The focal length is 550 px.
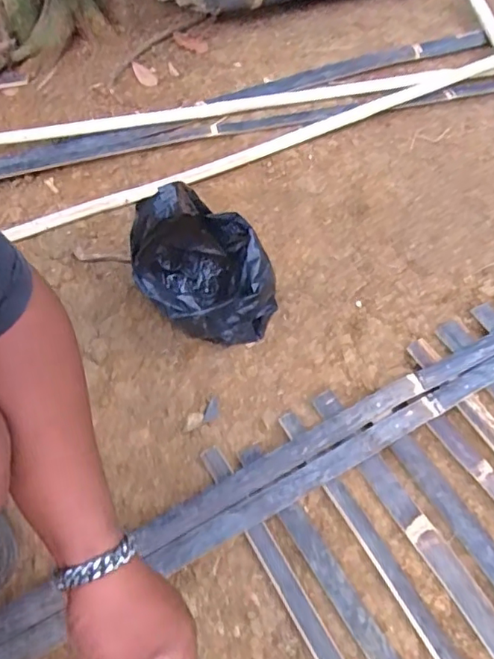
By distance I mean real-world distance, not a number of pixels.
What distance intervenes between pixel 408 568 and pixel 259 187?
53.7cm

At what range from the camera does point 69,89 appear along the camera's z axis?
0.91 metres

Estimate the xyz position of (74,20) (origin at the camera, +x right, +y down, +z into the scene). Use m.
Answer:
(-0.319, -0.573, 0.933)

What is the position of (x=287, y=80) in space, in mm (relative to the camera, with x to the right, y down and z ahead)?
(72, -440, 930)

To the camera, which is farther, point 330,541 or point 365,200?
point 365,200

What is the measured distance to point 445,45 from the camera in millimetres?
1011

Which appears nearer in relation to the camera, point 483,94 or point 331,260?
point 331,260

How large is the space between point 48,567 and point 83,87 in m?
0.76

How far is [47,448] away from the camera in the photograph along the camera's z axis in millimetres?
354

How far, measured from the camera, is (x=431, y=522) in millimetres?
655

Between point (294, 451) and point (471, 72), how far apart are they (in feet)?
2.51

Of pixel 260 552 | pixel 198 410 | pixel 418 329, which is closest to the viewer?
pixel 260 552

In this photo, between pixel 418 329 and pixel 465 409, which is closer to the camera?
pixel 465 409

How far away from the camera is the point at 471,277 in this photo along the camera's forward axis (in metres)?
0.82

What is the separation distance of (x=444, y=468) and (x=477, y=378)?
120 millimetres

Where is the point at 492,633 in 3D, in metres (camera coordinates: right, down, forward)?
(0.238, 0.294, 0.596)

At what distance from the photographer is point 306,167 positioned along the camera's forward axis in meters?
0.86

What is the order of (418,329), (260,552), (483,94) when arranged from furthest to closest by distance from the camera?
(483,94) → (418,329) → (260,552)

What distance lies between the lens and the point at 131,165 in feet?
2.78

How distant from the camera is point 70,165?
0.83m

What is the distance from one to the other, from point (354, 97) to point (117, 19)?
1.548 feet

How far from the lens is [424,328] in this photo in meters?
0.78

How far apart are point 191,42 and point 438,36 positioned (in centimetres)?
49.4
